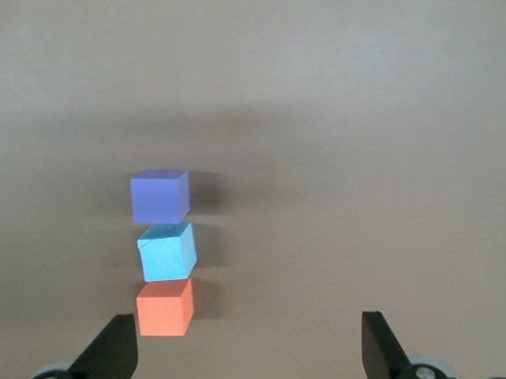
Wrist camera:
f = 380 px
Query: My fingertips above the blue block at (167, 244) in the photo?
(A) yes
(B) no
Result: B
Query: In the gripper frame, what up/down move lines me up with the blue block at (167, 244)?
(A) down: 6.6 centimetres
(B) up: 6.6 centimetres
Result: A
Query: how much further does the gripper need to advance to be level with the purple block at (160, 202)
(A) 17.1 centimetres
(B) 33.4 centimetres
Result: B
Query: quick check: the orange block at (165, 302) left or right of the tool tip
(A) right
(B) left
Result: B
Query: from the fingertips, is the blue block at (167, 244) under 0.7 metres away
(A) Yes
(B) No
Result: A
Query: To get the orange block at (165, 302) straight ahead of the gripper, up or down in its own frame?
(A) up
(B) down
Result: B
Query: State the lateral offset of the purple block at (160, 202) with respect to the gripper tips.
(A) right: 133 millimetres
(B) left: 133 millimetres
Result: B
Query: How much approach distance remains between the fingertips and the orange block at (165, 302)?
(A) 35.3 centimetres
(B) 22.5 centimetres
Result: A
